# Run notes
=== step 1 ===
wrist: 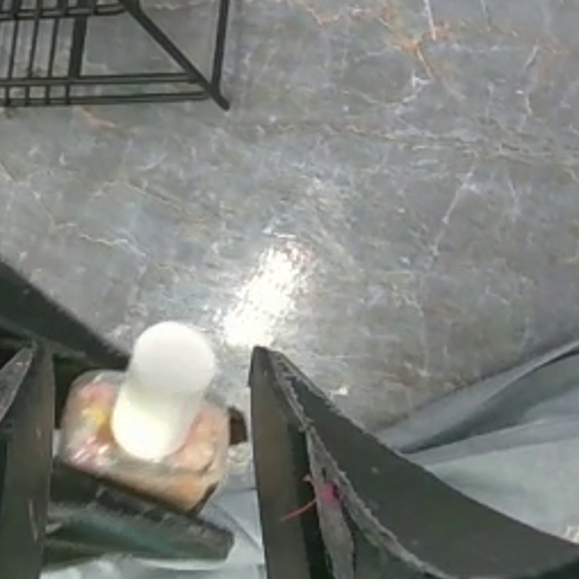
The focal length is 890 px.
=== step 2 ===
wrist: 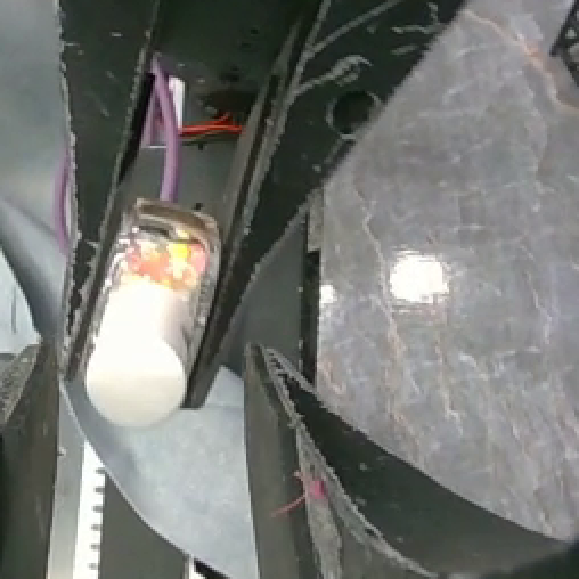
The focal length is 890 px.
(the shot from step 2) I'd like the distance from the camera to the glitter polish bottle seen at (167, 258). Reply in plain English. About 17 centimetres from the camera.
